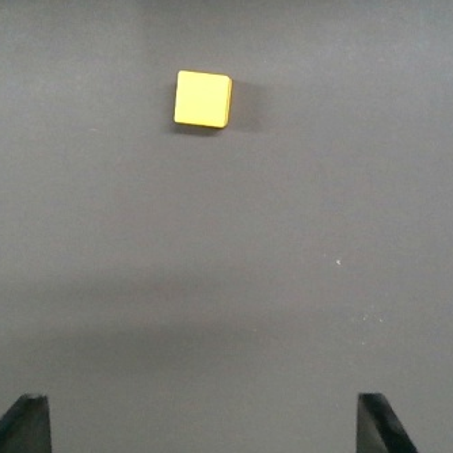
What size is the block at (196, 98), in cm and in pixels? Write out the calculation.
Actual size ~ 5.2 cm
Edges: (176, 96), (229, 102)
Apparent size = sqrt((229 - 176)**2 + (102 - 96)**2) = 53 px
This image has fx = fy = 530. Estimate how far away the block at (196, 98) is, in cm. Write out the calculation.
Distance from the camera = focal length * actual size / apparent size = 530 * 5.2 / 53 = 52.0 cm
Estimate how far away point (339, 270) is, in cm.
59.2
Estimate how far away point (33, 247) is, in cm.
61.2
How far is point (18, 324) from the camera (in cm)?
63.4
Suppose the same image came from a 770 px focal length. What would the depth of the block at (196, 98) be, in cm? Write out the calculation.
Distance from the camera = focal length * actual size / apparent size = 770 * 5.2 / 53 = 75.5 cm
